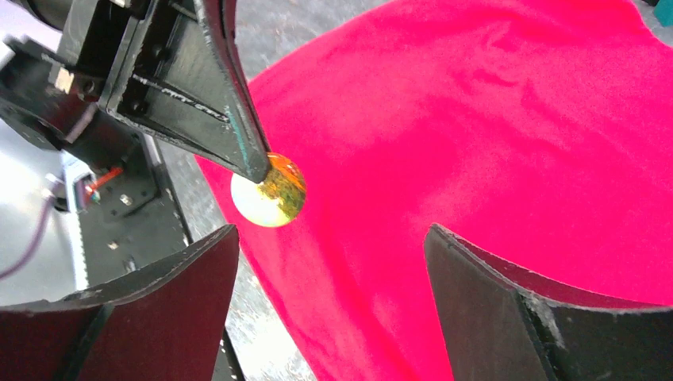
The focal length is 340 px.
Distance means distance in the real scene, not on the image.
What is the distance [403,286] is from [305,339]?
0.092 metres

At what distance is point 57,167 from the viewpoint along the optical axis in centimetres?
46.7

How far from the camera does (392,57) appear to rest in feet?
1.332

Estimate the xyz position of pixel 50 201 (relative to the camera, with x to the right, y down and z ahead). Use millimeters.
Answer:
(-364, 12, 435)

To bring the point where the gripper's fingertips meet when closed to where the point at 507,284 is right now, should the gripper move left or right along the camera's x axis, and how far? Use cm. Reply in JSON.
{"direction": "right", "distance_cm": 4.3}

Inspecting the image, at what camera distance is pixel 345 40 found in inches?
17.47

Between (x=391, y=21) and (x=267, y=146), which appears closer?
(x=267, y=146)

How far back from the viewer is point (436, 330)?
25.9 cm

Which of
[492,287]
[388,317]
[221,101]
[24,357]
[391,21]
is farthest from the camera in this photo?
[391,21]

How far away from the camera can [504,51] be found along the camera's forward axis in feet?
1.195

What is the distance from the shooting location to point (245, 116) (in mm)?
180

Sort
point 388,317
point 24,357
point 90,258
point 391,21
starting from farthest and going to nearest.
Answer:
1. point 391,21
2. point 90,258
3. point 388,317
4. point 24,357

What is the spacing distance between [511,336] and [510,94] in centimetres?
32.5

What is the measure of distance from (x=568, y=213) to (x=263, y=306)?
0.269m

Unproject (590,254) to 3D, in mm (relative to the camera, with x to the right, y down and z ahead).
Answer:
(194, 47, 258)

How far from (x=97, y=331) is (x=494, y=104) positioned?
1.193 feet

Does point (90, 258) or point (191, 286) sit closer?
point (191, 286)

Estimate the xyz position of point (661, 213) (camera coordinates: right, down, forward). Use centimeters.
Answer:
(24.8, 1.7, 25.8)

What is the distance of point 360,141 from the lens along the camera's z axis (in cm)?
36.1

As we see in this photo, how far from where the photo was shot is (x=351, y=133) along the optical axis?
36.9cm

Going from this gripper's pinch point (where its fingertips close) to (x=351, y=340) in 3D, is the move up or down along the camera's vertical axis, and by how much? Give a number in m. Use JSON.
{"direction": "down", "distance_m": 0.101}

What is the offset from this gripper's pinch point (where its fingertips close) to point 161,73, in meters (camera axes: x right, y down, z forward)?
(-0.088, -0.078, 0.027)

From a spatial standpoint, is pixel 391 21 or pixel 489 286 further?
pixel 391 21

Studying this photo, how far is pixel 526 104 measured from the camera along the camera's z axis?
33.2 centimetres

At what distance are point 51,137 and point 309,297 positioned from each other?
0.307 metres

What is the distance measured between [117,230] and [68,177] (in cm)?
14.2

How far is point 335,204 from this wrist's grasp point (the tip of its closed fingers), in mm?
184
